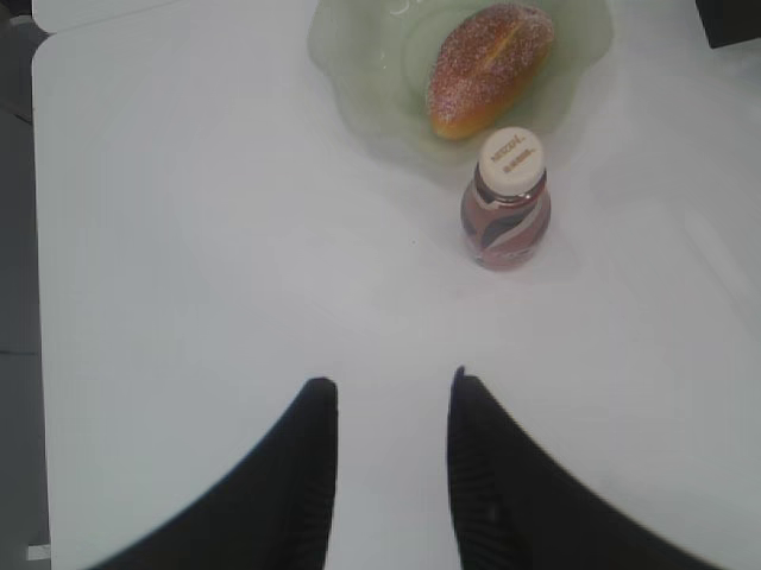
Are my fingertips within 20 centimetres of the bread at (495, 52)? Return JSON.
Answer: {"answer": false}
